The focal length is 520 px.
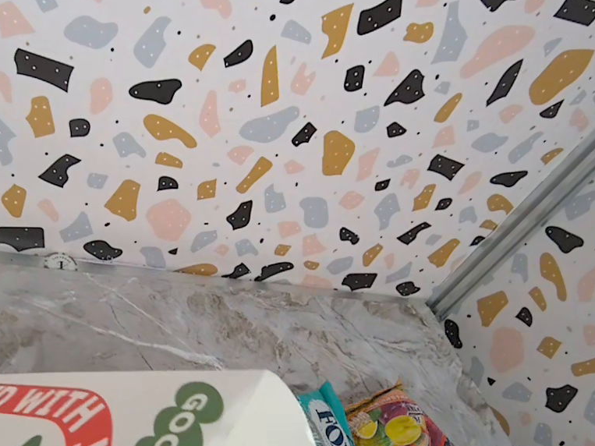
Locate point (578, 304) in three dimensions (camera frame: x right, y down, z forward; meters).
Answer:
(0.351, 0.111, 0.804)

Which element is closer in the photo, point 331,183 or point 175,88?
point 175,88

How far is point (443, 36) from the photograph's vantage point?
2.033 ft

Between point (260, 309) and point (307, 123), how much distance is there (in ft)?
0.724

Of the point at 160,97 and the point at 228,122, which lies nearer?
the point at 160,97

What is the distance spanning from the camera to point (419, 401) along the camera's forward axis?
719 mm

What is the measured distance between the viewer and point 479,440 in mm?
723

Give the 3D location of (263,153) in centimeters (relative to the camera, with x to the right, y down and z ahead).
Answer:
(-4.5, -6.9, 62.3)

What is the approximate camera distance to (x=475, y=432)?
73.2cm

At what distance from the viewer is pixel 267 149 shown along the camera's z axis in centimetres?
62.3

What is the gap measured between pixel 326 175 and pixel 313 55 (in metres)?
0.153

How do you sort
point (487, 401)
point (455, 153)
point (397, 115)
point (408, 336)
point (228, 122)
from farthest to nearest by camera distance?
point (487, 401) → point (408, 336) → point (455, 153) → point (397, 115) → point (228, 122)

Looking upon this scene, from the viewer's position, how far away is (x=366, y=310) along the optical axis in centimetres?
80.5

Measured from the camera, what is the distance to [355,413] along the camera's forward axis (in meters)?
0.607

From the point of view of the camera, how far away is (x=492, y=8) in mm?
623

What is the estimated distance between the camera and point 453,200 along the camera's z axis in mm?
800

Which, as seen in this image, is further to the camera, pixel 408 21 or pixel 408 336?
pixel 408 336

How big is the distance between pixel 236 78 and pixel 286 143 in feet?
0.345

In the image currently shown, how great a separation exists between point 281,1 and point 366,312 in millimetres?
432

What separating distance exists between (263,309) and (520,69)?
37.6 cm

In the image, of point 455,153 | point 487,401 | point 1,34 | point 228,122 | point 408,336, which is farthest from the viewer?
point 487,401

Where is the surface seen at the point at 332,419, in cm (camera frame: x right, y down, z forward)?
(3.4, 19.9, 56.9)

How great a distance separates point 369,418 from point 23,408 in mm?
495
